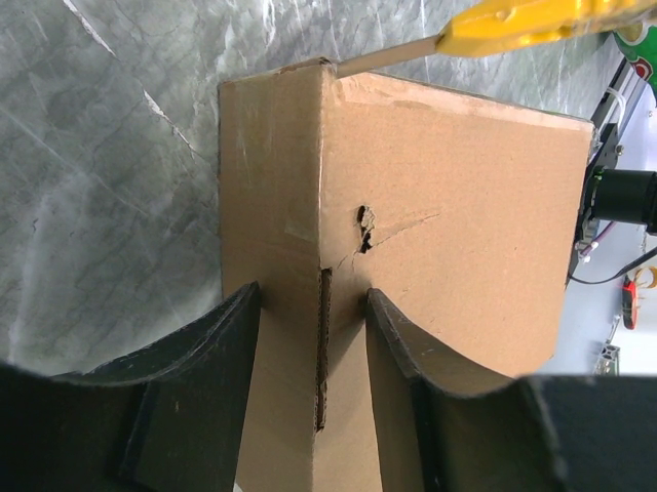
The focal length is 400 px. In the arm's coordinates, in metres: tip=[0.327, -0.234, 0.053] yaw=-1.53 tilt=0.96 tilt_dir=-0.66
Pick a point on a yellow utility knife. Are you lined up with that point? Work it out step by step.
Yellow utility knife: pixel (498, 26)
Going straight down, the gripper lands at: (311, 296)
Error right in the image ≈ -0.011 m (measured in the arm's xy plane; from this camera angle, the point appears right of the landing spot)
Error up in the image ≈ 0.075 m
Image right, in the arm's axes = (cos(yaw), sin(yaw)) = (cos(-1.53), sin(-1.53)) = (0.041, -0.999)
Image up, in the arm's axes = (-sin(yaw), cos(yaw)) = (0.999, 0.041)
Move = error right · image right + error up · image up = -0.011 · (0.041, -0.999) + 0.075 · (0.999, 0.041) = (0.074, 0.014) m
New position = tip + move = (0.327, -0.234) + (0.074, 0.014) = (0.401, -0.220) m
Distance to move = √(0.074² + 0.014²) = 0.075 m
Lined up (within 0.02 m)? 0.075 ≥ 0.02, so no
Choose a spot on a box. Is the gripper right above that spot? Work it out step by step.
Box: pixel (425, 194)
Going straight down, the gripper lands at: (311, 296)
Error right in the image ≈ 0.044 m
Error up in the image ≈ 0.037 m
Image right, in the arm's axes = (cos(yaw), sin(yaw)) = (cos(-1.53), sin(-1.53)) = (0.041, -0.999)
Image up, in the arm's axes = (-sin(yaw), cos(yaw)) = (0.999, 0.041)
Move = error right · image right + error up · image up = 0.044 · (0.041, -0.999) + 0.037 · (0.999, 0.041) = (0.039, -0.042) m
New position = tip + move = (0.327, -0.234) + (0.039, -0.042) = (0.366, -0.276) m
Distance to move = √(0.039² + (-0.042)²) = 0.057 m
Lined up (within 0.02 m)? 0.057 ≥ 0.02, so no
